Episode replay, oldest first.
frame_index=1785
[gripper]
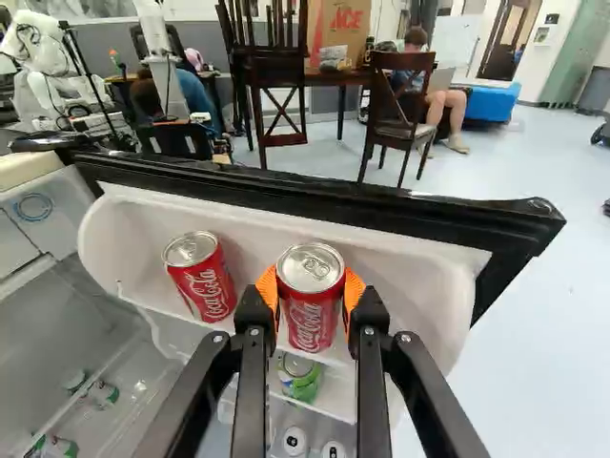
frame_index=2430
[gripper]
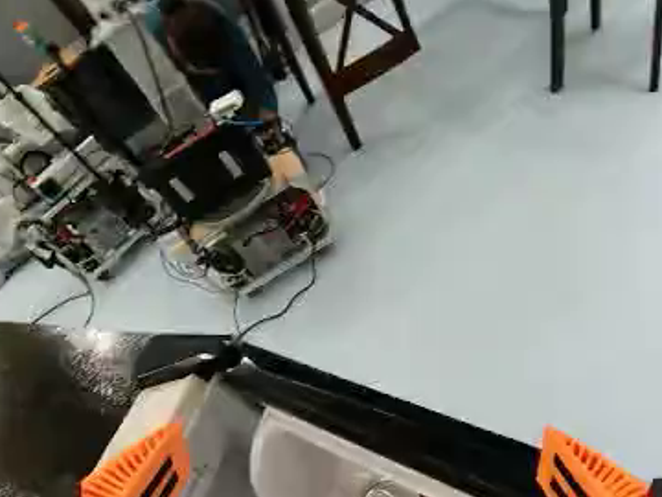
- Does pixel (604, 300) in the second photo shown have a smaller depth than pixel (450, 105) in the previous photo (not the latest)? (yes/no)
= Yes
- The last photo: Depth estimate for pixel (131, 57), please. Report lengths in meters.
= 1.53
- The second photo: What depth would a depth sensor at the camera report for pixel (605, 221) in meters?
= 1.26
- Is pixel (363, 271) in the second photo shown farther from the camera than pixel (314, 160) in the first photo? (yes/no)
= No
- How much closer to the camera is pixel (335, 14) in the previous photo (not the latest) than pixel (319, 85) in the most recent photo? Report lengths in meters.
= 1.14
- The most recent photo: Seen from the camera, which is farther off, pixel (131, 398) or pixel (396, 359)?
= pixel (396, 359)
